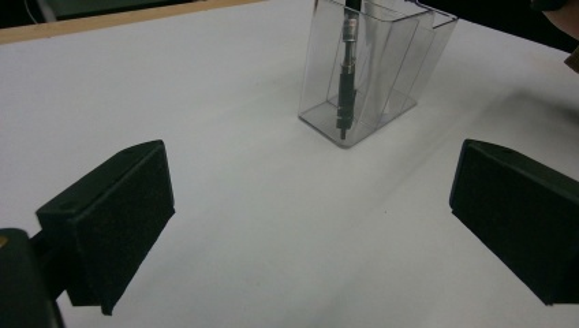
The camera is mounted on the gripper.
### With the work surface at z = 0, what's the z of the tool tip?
0.074 m

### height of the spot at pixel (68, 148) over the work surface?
0.000 m

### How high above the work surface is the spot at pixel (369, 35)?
0.093 m

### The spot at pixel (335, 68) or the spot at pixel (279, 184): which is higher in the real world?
the spot at pixel (335, 68)

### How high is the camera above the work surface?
0.154 m

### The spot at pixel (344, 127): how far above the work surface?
0.019 m

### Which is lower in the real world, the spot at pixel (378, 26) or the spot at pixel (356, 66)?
the spot at pixel (356, 66)

